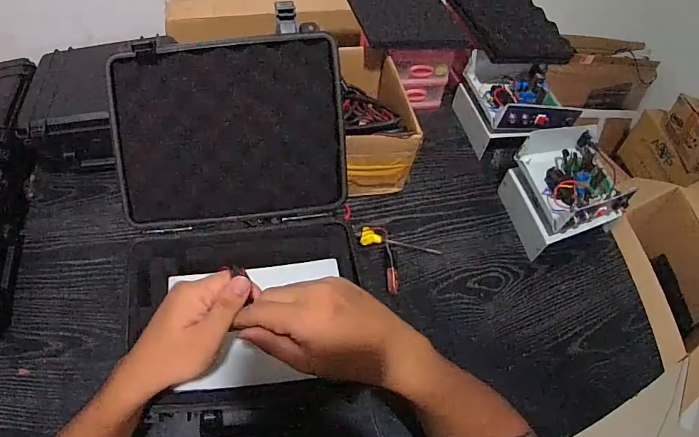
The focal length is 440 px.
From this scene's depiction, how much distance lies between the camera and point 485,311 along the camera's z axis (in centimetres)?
61.9

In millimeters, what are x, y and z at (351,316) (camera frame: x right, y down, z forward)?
(3, 73, 327)

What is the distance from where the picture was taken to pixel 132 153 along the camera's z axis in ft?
1.52

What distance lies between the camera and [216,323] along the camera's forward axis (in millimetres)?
336

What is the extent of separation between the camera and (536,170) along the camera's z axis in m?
0.67

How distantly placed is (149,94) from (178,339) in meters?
0.29

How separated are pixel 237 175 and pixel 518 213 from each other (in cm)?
46.1

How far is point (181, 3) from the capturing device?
914mm

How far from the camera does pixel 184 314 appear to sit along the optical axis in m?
0.33

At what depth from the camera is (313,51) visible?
0.49 metres

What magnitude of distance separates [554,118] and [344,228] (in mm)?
477

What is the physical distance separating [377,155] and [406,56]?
0.765 feet

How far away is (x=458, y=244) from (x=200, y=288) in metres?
0.44

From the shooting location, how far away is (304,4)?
1.00 meters

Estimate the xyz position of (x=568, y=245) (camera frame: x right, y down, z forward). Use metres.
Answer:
(0.382, 0.057, 0.688)

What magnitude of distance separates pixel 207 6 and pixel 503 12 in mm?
671

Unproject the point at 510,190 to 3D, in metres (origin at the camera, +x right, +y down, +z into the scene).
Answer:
(0.275, -0.038, 0.708)

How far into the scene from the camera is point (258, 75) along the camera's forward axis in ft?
1.58
